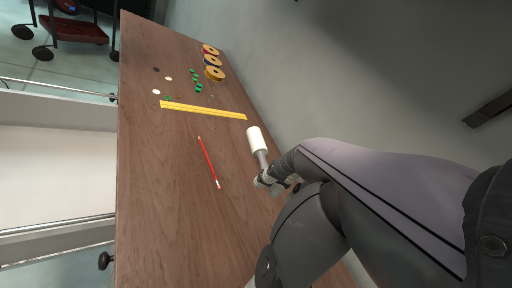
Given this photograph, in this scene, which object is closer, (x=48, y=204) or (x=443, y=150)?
(x=443, y=150)

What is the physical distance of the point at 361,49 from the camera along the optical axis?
1.630ft

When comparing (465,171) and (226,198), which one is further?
(226,198)

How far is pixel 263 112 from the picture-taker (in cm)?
80.3

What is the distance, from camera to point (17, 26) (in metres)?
1.353

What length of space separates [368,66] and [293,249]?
0.556 meters

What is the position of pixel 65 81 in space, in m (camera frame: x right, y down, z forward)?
(-1.450, -0.476, 1.377)

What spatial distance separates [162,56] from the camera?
0.705m

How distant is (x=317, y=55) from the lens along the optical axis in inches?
23.75

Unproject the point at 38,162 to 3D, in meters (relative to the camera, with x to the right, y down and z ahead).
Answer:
(-0.589, 0.050, 0.490)

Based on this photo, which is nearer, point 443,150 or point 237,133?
point 443,150

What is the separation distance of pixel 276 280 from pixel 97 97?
6.225ft

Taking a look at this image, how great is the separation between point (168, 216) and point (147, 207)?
0.041 meters

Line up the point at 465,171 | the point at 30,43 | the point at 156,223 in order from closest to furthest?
the point at 465,171, the point at 156,223, the point at 30,43

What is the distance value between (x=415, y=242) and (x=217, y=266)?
1.218ft

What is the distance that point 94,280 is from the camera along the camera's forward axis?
0.808 meters

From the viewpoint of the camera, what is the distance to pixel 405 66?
1.380 feet

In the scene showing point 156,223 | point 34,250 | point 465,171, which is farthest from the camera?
point 34,250

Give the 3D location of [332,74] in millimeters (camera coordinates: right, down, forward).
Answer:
(236, -215, 559)

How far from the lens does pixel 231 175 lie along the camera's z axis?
49.2cm

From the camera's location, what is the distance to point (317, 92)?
0.597m

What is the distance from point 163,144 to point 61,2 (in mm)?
2598

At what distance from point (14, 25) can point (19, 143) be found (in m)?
1.687
